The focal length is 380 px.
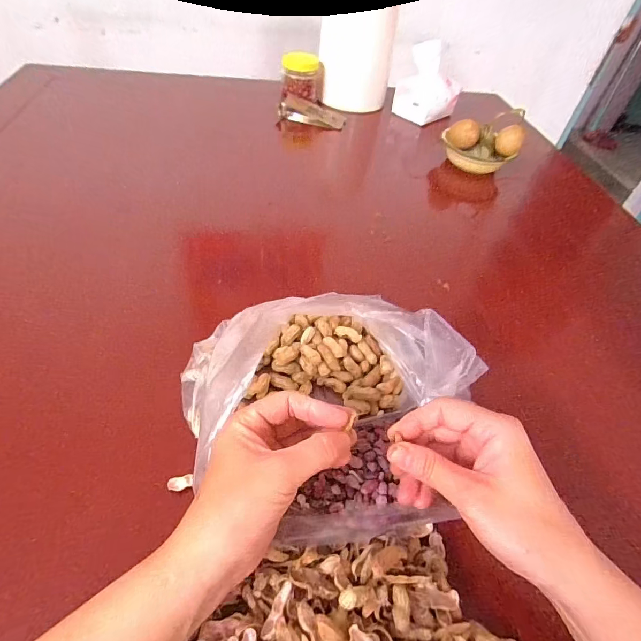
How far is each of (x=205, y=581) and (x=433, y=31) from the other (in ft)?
5.193

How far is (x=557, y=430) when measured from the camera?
733 mm

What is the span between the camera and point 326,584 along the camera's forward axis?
0.242 meters

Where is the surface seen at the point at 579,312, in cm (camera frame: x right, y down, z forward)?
(51.8, -1.7, 75.7)

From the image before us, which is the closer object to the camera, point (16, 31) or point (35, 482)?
point (35, 482)

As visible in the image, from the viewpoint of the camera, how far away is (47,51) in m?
1.219

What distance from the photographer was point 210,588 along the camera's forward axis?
192 millimetres

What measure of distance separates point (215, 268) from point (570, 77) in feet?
4.705

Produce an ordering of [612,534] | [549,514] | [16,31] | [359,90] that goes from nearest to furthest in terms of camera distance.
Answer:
[549,514] < [612,534] < [359,90] < [16,31]

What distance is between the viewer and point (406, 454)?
9.86 inches

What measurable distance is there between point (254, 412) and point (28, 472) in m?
0.629

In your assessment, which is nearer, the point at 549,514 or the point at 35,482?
the point at 549,514

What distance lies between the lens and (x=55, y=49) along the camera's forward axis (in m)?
1.216

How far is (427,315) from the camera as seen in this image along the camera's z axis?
1.053 feet

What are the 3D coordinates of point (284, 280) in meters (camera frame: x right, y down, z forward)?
(-0.083, -0.093, 0.880)

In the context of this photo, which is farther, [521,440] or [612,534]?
[612,534]

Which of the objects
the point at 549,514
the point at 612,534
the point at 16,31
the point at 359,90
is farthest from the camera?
the point at 16,31

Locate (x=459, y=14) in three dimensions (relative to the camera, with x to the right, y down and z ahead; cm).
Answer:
(44.5, -97.7, 120.8)

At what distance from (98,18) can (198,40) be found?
0.960ft

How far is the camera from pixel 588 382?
0.695m

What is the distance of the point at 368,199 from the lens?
99.2cm

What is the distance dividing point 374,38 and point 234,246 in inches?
19.96

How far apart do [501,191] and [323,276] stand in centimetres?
46.8
